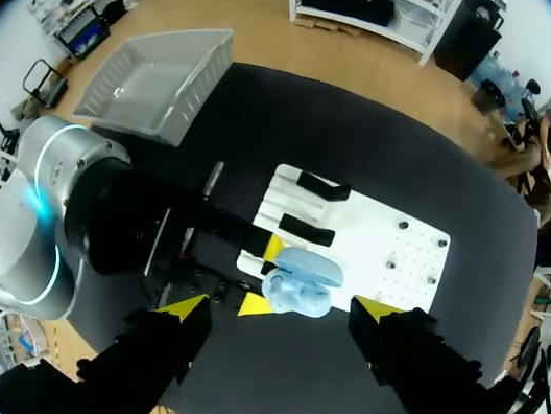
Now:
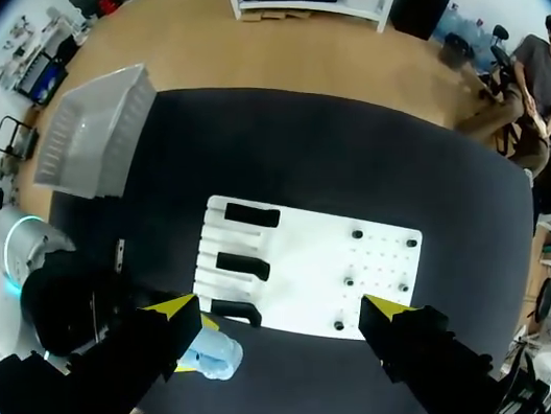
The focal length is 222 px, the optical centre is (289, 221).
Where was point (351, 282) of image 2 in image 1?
[393, 266]
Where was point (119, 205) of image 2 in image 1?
[173, 153]
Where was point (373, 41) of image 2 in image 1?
[413, 71]
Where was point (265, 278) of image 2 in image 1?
[328, 244]
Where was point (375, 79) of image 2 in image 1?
[409, 108]
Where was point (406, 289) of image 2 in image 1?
[433, 282]
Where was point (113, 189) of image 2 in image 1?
[172, 136]
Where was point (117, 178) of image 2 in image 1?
[179, 126]
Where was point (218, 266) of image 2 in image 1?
[281, 227]
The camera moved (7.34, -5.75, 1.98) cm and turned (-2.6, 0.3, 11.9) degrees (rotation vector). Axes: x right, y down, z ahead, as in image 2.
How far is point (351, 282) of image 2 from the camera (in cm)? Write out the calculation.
In image 1: (393, 266)
Lens distortion: too large to triangulate
Depth ≈ 26.0 cm
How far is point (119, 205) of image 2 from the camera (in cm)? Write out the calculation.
In image 1: (173, 153)
Lens distortion: too large to triangulate
Depth ≈ 29.7 cm
